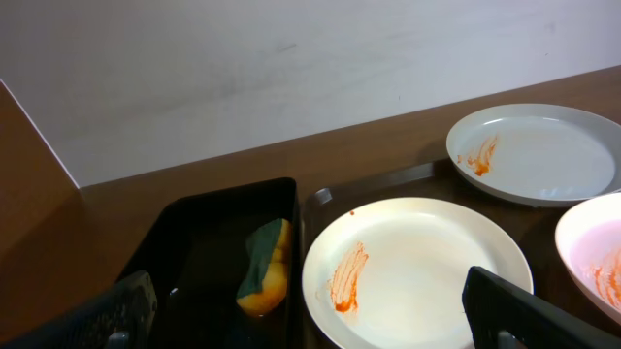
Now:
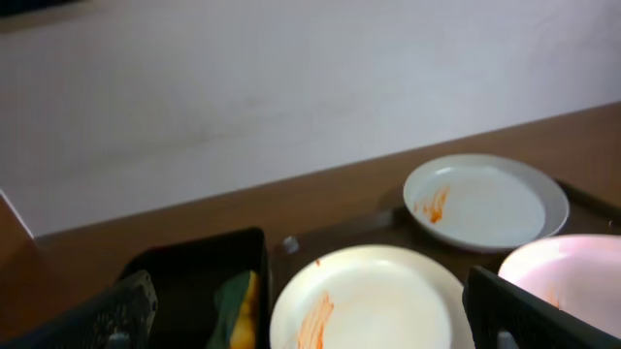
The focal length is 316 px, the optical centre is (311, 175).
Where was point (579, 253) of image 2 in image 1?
out of view
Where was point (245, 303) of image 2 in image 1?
[278, 250]
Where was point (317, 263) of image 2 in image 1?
[351, 213]
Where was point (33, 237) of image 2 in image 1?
[79, 188]
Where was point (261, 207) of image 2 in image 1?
[293, 161]
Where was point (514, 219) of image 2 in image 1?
[576, 173]
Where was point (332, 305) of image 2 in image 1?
[366, 256]
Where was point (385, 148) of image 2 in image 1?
[425, 101]
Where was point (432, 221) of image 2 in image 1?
[477, 173]
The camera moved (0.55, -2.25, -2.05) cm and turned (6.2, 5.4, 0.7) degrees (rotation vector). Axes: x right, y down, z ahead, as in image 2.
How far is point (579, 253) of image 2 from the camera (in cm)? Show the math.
Same point in image 1: out of view, so can't triangulate
Depth ≈ 31.6 cm
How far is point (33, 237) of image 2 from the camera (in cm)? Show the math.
Same point in image 1: (79, 188)
Lens distortion: small
Without the rotation = (79, 188) rotated by (-6.2, -5.4, -0.7) degrees = (27, 228)
Shift in y = 228 - 237 = -9 px, too small to triangulate
Depth ≈ 66.3 cm
